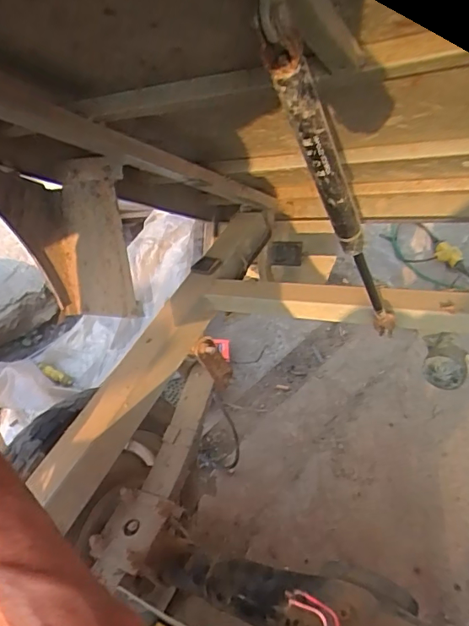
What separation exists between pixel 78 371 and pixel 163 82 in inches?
36.43

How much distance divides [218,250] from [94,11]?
0.448 m

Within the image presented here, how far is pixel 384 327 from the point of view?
0.544 meters

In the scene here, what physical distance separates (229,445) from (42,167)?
2.342 ft

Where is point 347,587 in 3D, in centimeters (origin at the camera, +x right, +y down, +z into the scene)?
(12.5, 30.1, 51.9)

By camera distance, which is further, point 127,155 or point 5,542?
point 127,155

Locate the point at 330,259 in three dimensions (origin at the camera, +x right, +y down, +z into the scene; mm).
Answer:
(184, -102, 918)

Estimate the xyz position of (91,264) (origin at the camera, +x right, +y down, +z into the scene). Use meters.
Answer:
(-0.207, -0.070, 0.705)

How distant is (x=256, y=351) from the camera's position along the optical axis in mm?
1339

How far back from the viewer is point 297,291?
0.646 meters

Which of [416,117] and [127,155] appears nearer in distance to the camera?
[416,117]

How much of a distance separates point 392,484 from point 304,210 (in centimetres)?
60.9

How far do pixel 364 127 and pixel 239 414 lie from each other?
792 mm

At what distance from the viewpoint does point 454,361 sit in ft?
1.822

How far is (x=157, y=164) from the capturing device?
0.623 metres

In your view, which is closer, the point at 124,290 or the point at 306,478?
the point at 124,290

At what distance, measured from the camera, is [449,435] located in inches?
43.07

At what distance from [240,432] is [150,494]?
484 millimetres

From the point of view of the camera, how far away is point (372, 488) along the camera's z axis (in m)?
1.007

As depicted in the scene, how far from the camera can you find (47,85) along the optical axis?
48.7 cm

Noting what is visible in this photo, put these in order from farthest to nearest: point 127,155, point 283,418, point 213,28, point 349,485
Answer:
point 283,418
point 349,485
point 127,155
point 213,28

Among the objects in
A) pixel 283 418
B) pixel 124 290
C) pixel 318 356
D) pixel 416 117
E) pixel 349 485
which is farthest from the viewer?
pixel 318 356

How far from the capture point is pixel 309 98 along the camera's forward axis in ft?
0.979
